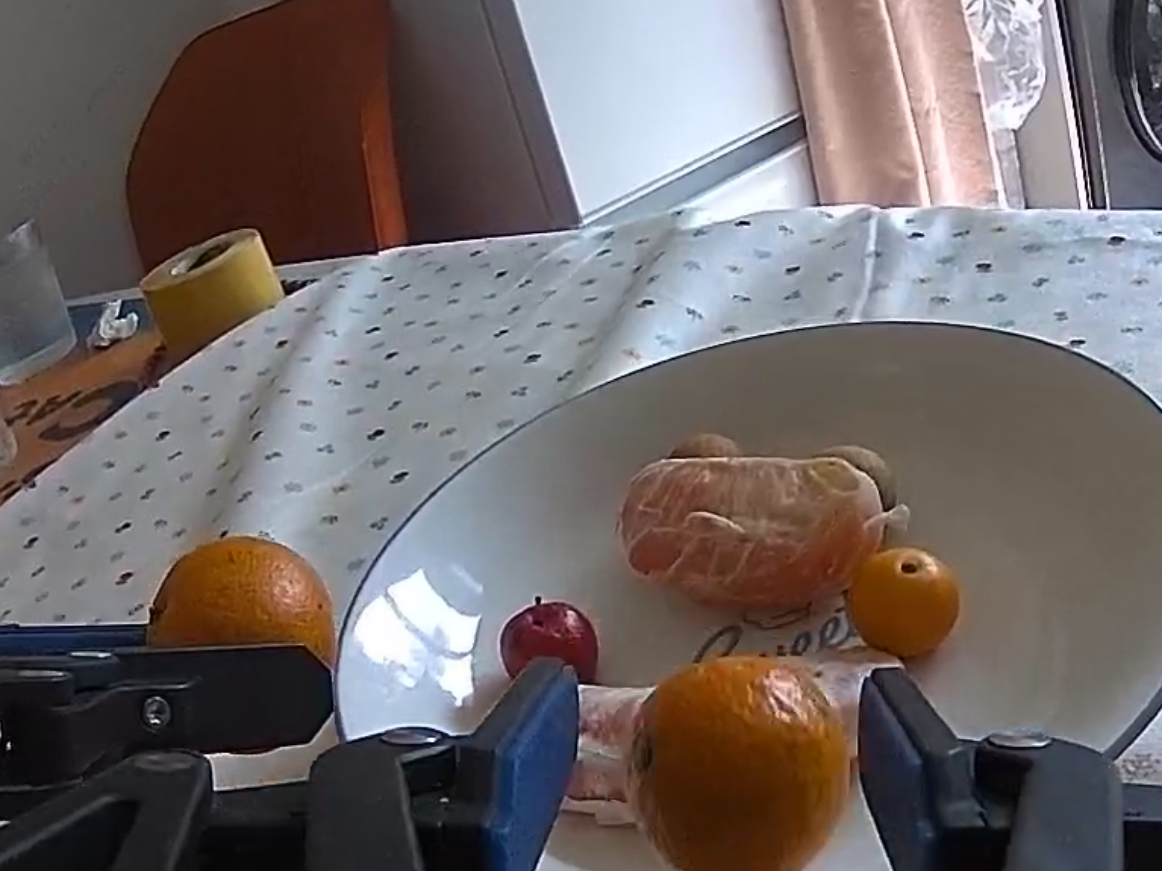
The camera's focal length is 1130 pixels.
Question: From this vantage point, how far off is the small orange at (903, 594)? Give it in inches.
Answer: Looks like 9.8 in.

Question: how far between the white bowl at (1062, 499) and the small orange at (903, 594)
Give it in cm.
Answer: My estimate is 5.3 cm.

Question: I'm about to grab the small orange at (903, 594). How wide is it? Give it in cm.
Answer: Looks like 2.5 cm.

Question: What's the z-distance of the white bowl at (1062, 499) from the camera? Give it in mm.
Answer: The camera is 271 mm from the white bowl at (1062, 499).

